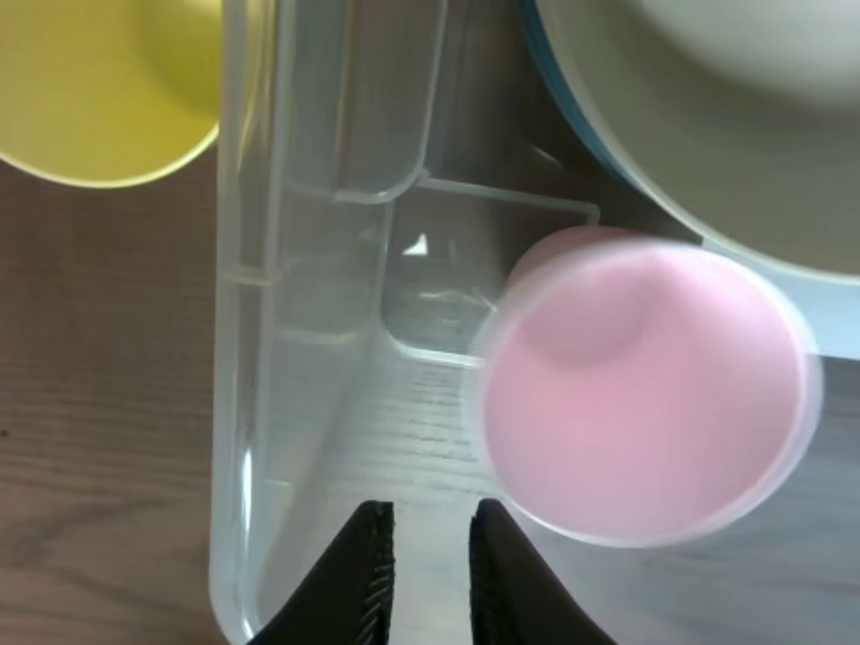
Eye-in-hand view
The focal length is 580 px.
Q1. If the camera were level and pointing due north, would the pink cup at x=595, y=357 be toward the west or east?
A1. East.

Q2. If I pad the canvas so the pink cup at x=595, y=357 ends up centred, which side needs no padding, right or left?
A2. Left.

